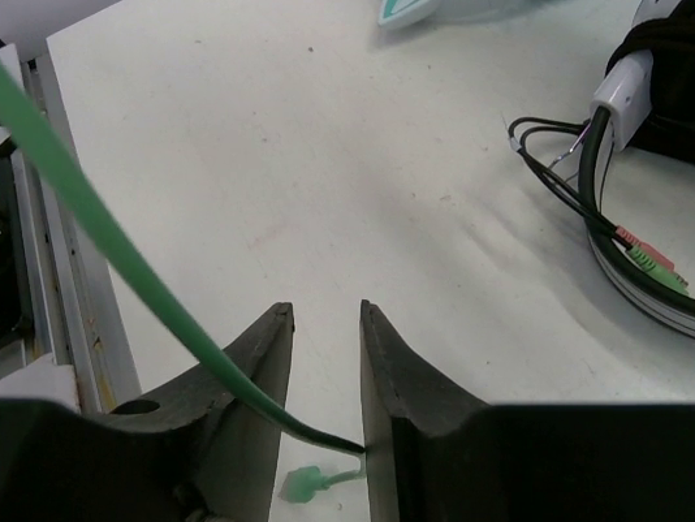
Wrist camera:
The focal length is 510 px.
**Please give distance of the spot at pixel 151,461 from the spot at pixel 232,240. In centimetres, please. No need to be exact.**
Roughly 28 centimetres.

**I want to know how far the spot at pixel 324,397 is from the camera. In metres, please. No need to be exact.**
Close to 0.25 metres.

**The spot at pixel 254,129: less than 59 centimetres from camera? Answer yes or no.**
Yes

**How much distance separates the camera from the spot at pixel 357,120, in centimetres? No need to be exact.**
Somewhere near 36 centimetres.

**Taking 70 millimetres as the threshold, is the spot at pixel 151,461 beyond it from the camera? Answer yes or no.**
No

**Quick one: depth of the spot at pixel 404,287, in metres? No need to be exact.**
Roughly 0.28 metres.

